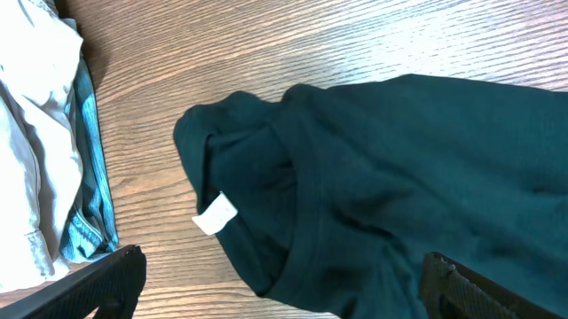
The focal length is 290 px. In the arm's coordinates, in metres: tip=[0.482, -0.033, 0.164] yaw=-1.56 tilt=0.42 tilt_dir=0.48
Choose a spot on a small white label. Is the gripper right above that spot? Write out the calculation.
Small white label: pixel (219, 213)
Going straight down, the gripper lands at: (320, 185)
Offset right in the picture ≈ -0.093 m
Offset up in the picture ≈ -0.031 m
Picture right, in the arm's axes = (cos(yaw), sin(yaw)) = (cos(-1.56), sin(-1.56)) = (0.011, -1.000)
Picture up, in the arm's axes = (-sin(yaw), cos(yaw)) = (1.000, 0.011)
Move = offset right · picture right + offset up · picture up = -0.093 · (0.011, -1.000) + (-0.031) · (1.000, 0.011) = (-0.032, 0.093) m
New position = tip + move = (0.482, -0.033) + (-0.032, 0.093) = (0.450, 0.060) m
Distance to move = √((-0.032)² + 0.093²) = 0.098 m
Lined up (within 0.02 m)? 0.098 ≥ 0.02, so no
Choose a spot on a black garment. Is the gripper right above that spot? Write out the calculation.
Black garment: pixel (374, 174)
Going straight down, the gripper lands at: (320, 185)
Offset right in the picture ≈ 0.044 m
Offset up in the picture ≈ 0.012 m
Picture right, in the arm's axes = (cos(yaw), sin(yaw)) = (cos(-1.56), sin(-1.56)) = (0.011, -1.000)
Picture up, in the arm's axes = (-sin(yaw), cos(yaw)) = (1.000, 0.011)
Move = offset right · picture right + offset up · picture up = 0.044 · (0.011, -1.000) + 0.012 · (1.000, 0.011) = (0.012, -0.044) m
New position = tip + move = (0.482, -0.033) + (0.012, -0.044) = (0.494, -0.077) m
Distance to move = √(0.012² + (-0.044)²) = 0.046 m
Lined up (within 0.02 m)? 0.046 ≥ 0.02, so no
